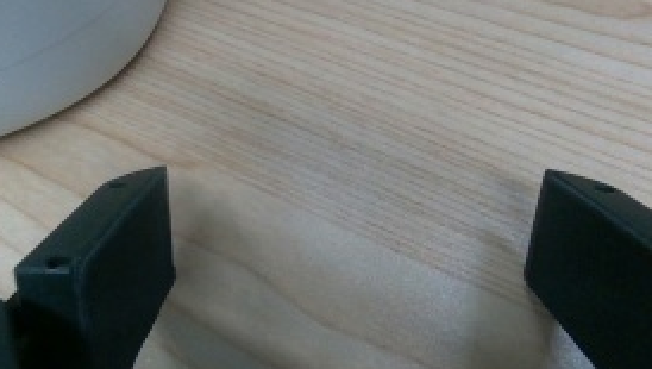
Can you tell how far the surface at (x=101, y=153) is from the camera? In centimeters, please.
roughly 13.0 cm
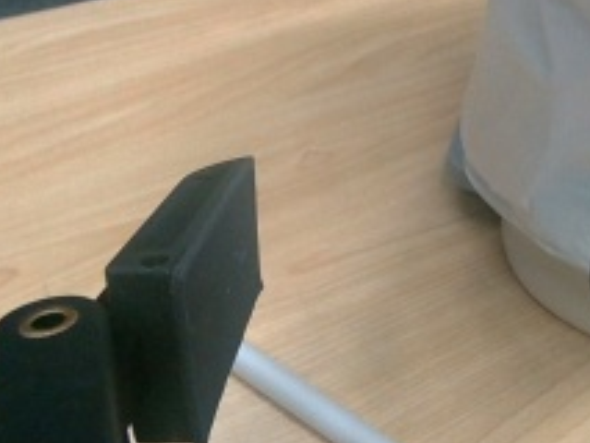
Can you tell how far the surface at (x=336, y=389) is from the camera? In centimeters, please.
roughly 24.0 cm
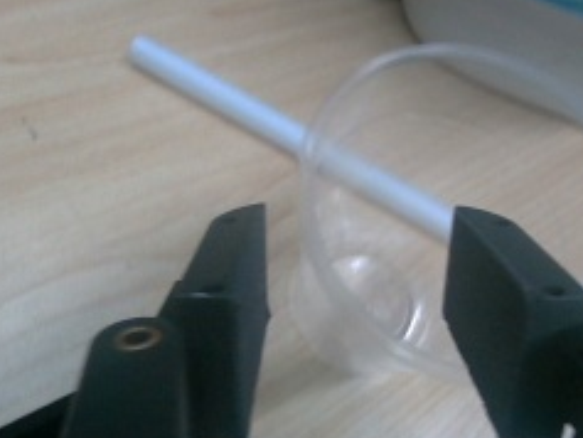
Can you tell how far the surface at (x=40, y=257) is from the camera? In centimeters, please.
roughly 18.0 cm
